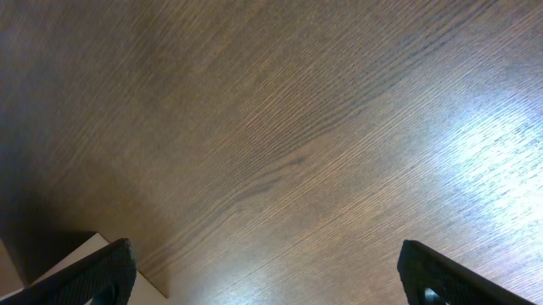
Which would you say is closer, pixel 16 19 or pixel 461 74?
pixel 461 74

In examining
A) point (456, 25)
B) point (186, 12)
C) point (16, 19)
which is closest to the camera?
point (456, 25)

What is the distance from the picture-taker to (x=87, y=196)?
34.4 centimetres

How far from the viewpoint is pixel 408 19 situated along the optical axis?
231 millimetres

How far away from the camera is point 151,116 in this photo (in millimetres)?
295

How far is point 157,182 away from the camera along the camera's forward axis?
0.32 meters

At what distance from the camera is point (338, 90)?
257mm

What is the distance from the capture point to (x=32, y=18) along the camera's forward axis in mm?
280

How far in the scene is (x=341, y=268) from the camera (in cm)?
32.1

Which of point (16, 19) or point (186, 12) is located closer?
point (186, 12)

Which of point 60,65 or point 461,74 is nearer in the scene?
point 461,74

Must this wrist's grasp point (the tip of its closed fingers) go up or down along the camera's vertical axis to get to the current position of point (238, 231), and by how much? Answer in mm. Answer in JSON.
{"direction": "down", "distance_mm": 60}

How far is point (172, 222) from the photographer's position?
336 millimetres

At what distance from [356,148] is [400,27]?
113 millimetres

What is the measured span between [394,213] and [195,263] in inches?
9.75

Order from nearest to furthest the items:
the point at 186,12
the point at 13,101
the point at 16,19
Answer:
the point at 186,12 < the point at 16,19 < the point at 13,101

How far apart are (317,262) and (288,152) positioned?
0.457 feet

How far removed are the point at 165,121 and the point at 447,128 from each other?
280 millimetres

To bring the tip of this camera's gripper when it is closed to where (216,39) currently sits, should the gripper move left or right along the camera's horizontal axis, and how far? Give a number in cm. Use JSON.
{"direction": "left", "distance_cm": 4.9}

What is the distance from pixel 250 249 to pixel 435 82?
0.861 ft

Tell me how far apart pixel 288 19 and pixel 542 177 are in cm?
27.7

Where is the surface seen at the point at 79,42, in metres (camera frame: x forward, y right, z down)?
(0.281, -0.196, -0.112)

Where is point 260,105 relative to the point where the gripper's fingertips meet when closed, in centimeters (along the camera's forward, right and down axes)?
(17.9, -0.9, -8.0)

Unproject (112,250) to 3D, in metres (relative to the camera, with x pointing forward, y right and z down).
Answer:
(0.081, -0.047, 0.030)

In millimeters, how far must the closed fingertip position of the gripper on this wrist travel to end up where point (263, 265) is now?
263

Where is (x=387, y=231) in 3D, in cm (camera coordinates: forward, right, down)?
(29.6, 12.8, 8.7)

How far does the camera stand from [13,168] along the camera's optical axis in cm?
34.8
